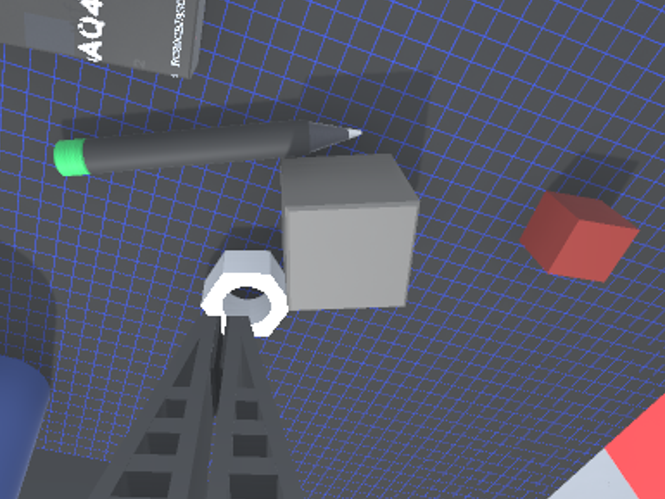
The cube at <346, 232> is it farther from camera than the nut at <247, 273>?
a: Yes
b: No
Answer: b
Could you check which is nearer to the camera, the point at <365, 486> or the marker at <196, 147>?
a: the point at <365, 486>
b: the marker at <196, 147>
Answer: b
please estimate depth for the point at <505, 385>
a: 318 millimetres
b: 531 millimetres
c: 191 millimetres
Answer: a
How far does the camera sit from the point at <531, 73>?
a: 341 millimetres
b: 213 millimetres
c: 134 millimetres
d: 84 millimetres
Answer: b
